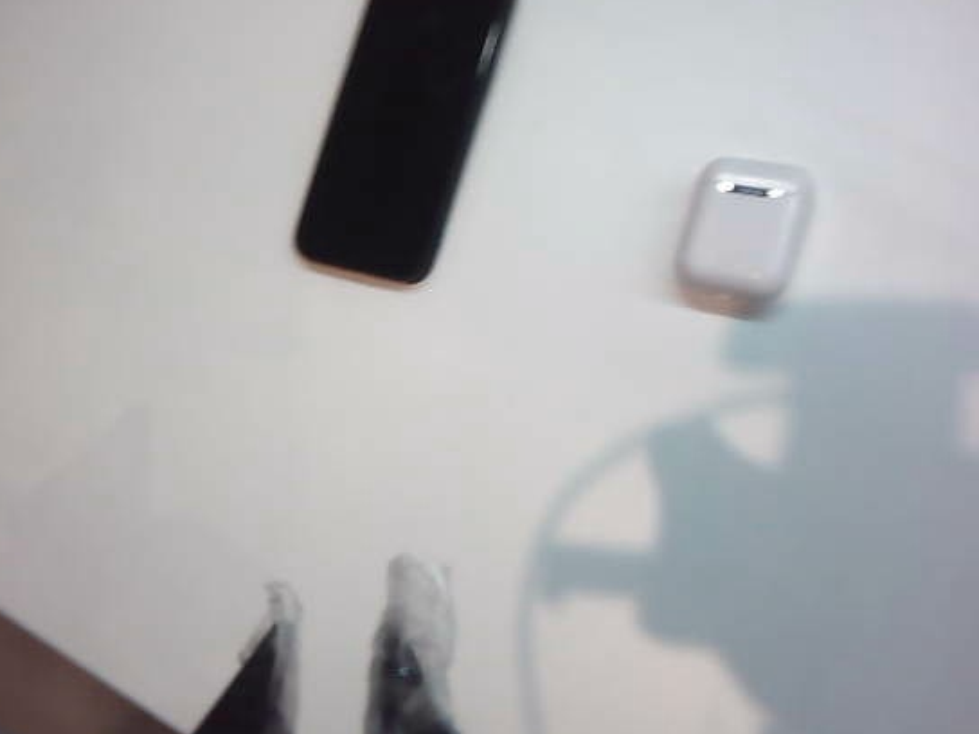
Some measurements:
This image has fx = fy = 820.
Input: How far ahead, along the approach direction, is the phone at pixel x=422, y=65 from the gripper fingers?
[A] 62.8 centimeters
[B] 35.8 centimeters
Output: B
